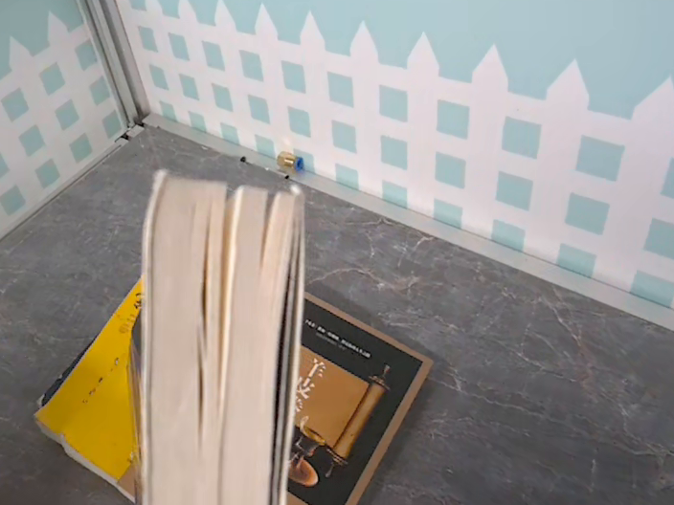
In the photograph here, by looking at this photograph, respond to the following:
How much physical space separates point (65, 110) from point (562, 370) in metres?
0.66

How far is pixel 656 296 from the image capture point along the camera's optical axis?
58.6cm

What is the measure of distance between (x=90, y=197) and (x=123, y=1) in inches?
9.30

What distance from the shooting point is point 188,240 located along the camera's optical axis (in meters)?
0.07

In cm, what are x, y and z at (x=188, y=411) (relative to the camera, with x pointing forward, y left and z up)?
(7.1, 1.7, -1.7)

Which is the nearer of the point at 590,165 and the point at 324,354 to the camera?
the point at 324,354

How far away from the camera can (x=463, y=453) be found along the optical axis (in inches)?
18.75

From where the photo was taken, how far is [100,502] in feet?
1.51

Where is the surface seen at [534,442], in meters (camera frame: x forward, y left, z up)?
(0.480, -0.133, -0.126)

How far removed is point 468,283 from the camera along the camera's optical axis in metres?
0.59

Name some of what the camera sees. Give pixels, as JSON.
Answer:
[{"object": "navy portrait-cover book", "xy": [215, 404]}]

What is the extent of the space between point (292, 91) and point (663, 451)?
455 mm

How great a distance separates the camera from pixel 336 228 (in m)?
0.66

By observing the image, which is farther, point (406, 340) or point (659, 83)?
point (406, 340)

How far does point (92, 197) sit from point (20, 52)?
7.39 inches

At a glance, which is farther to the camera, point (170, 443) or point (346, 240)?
point (346, 240)

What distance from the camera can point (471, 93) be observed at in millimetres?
581

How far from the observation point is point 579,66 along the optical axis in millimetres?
518
